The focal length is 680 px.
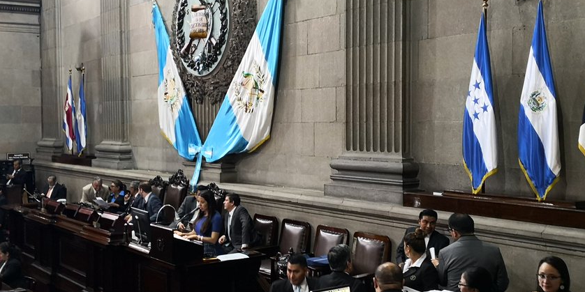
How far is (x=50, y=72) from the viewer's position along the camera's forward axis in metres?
15.6

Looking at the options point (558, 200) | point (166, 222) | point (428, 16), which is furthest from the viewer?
point (166, 222)

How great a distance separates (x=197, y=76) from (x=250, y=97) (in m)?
1.50

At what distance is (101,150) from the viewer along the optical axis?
1317 centimetres

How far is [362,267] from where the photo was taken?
22.8 feet

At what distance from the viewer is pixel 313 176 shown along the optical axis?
8661mm

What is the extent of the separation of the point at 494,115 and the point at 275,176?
3682mm

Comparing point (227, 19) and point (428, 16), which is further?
point (227, 19)

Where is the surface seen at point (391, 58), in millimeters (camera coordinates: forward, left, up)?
(7325, -1044, 925)

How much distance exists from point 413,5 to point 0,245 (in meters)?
5.18

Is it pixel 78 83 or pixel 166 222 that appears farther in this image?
pixel 78 83

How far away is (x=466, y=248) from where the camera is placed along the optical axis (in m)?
5.19

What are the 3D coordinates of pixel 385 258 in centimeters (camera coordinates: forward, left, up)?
(676, -91, -111)

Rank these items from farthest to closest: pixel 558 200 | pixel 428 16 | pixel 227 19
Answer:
pixel 227 19 → pixel 428 16 → pixel 558 200

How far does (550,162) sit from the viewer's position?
19.4 ft

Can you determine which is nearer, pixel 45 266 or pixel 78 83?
pixel 45 266

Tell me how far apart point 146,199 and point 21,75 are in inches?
320

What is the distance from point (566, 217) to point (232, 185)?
5074mm

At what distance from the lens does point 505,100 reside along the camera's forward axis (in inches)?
254

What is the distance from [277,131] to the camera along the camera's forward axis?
30.3ft

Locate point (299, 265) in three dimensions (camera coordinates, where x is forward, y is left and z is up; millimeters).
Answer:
(4877, -51, -854)

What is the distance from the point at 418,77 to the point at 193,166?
460 cm

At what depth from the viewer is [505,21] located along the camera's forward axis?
21.1 ft
